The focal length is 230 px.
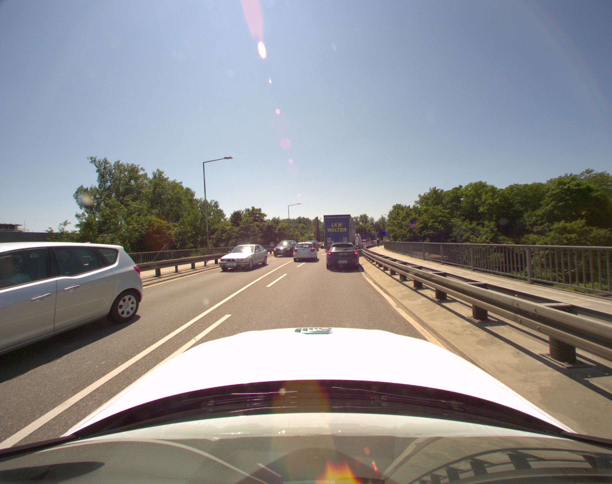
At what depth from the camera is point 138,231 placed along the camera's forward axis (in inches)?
1713

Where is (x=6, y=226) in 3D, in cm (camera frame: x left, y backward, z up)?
(9609, -7234, 450)

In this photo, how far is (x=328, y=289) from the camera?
7157 mm

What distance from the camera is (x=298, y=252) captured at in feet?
55.4

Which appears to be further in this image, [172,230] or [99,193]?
[99,193]

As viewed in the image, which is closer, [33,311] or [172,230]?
[33,311]

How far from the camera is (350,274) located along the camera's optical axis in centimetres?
1030

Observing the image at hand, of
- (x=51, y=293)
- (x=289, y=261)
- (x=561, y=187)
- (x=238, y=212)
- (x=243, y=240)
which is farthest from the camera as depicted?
(x=561, y=187)

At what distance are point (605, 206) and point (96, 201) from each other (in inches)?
4827

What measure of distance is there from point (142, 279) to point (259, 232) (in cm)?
3822

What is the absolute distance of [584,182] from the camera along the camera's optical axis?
52.2 meters

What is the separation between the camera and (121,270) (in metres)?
4.46

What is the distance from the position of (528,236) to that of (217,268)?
6845 cm

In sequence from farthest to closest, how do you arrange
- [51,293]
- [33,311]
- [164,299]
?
[164,299]
[51,293]
[33,311]

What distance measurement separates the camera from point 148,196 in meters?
57.9

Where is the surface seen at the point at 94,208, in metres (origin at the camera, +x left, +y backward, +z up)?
(54.49, -57.80, 8.00)

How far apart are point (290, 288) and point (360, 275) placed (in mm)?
3612

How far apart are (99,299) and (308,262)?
41.4 ft

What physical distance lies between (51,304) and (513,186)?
3376 inches

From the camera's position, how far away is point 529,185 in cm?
6091

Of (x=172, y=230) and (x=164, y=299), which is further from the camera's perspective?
(x=172, y=230)

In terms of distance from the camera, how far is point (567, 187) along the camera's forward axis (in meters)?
51.0

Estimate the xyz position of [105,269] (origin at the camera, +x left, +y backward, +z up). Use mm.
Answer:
(3744, -4184, -525)
